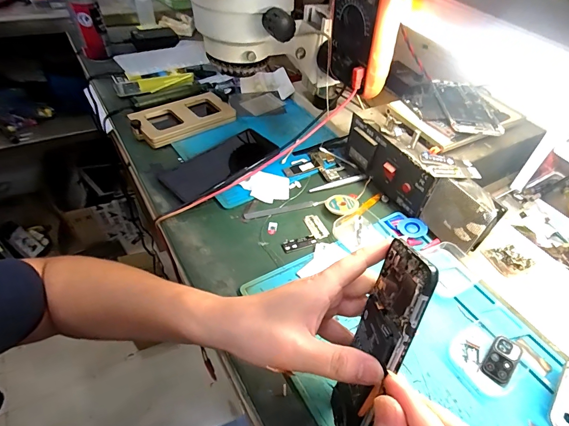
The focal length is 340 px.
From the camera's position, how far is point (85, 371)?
3.420ft

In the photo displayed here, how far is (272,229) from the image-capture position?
0.442m

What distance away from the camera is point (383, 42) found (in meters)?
0.376

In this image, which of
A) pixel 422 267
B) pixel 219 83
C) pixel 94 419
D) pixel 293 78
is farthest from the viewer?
pixel 94 419

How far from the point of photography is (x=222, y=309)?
0.829 ft

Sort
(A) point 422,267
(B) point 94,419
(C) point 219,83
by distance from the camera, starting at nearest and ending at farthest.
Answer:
(A) point 422,267 < (C) point 219,83 < (B) point 94,419

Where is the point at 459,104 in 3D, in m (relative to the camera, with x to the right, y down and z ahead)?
(0.252, -0.156, 0.466)

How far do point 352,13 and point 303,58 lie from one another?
0.474ft

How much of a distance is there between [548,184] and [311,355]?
1.754 ft

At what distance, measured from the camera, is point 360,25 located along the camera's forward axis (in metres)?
0.381

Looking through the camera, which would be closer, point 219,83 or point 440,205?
point 440,205

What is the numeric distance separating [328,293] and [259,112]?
0.473m

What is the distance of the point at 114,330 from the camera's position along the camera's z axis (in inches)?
12.62

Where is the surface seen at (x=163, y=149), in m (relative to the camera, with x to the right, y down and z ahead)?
(-0.184, -0.097, 0.549)

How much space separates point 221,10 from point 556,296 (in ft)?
1.771

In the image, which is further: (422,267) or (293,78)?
(293,78)

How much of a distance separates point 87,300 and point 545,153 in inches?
23.65

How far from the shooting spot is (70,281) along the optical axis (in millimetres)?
320

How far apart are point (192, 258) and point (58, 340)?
3.160 ft

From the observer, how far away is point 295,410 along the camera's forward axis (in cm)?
29.2

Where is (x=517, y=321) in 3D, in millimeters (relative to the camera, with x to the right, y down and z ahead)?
(263, 123, 350)

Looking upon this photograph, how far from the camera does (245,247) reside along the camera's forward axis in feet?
1.375

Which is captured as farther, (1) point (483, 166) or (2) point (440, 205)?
(1) point (483, 166)
